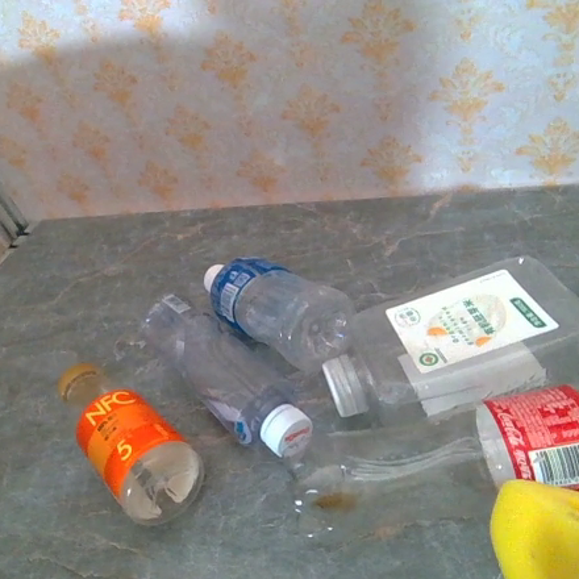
- Swiping on a touchscreen showing this image from the white-capped bottle @ (229, 382) straight over to the crushed bottle @ (387, 480), would the swipe go right or left?
- Right
- Suppose the red-label bottle @ (545, 441) and the blue-capped bottle @ (275, 305) swapped positions. From the camera's view, which side of the red-label bottle @ (545, 441) would the blue-capped bottle @ (275, 305) sit on, left or right?
- Right
- A person facing toward the camera: which side of the white-capped bottle @ (229, 382) is the white-label bottle @ (466, 336) on for them, left or right?
- Left
- Taking x to grow rightward, would the offset dx = x_centre - x_object for the crushed bottle @ (387, 480) be negative or positive?
- Negative
- Would the red-label bottle @ (545, 441) need a longer hook than the blue-capped bottle @ (275, 305) to pull it in to the camera?
- No
- Which way, left or right in the camera's view, would the orange bottle @ (130, 448) move if kicked on the side turned toward the white-label bottle @ (466, 336)?
- Left
